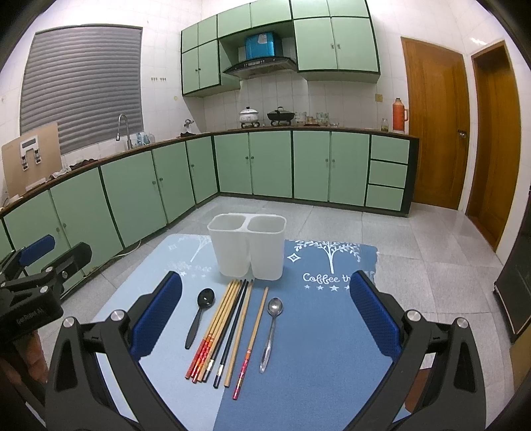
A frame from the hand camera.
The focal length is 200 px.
How much distance separates the camera from the blue placemat near [327, 365]? Round it.

23 cm

I'm trying to figure out if the black chopstick near [235, 324] or the white two-compartment utensil holder is closer to the camera. Which?

the black chopstick

To pick up the white two-compartment utensil holder, how wide is it across? Round it.

14 cm

How far away does the metal spoon near [275, 306] sit from the point where this was shot? Round it.

35 cm

